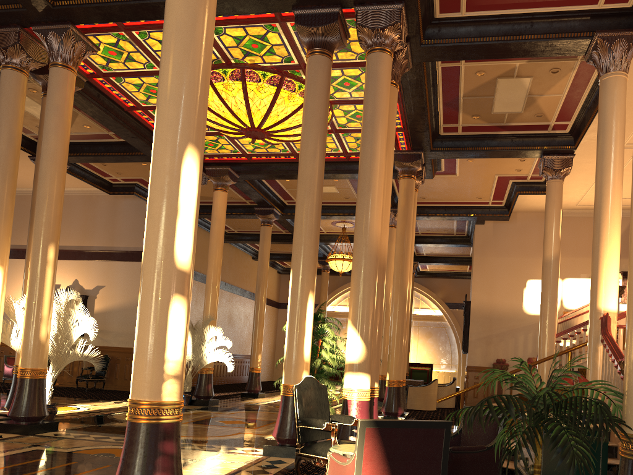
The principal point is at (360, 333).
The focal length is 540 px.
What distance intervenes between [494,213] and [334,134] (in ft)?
21.8

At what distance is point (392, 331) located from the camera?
1162 centimetres

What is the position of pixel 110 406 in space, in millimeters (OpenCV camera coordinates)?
(-5394, 1602, 11744)

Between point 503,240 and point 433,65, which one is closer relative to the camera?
point 433,65

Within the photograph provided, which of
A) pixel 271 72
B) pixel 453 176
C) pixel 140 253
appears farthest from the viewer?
pixel 140 253

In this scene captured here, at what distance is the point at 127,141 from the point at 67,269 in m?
6.92

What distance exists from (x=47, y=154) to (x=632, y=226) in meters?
7.92

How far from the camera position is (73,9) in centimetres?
742

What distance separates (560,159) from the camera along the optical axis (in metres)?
11.4

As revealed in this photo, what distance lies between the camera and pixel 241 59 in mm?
8952

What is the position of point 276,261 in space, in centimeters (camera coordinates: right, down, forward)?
(-404, -347, 2588)

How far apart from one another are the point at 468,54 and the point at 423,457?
6810 millimetres

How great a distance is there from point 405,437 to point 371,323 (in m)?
3.65

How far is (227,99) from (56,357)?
206 inches

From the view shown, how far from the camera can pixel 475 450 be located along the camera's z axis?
168 inches

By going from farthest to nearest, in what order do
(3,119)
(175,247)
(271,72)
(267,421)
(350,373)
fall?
(267,421)
(271,72)
(3,119)
(350,373)
(175,247)

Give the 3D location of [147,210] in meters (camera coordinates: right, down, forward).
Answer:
(-1.48, -0.85, 3.73)

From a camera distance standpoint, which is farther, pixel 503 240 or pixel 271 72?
pixel 503 240

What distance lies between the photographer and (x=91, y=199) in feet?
56.2

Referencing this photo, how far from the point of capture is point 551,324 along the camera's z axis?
1136cm

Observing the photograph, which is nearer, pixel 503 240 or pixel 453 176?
pixel 453 176

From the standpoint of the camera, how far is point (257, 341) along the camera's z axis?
1657 centimetres

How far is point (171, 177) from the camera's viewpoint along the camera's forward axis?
12.0 ft
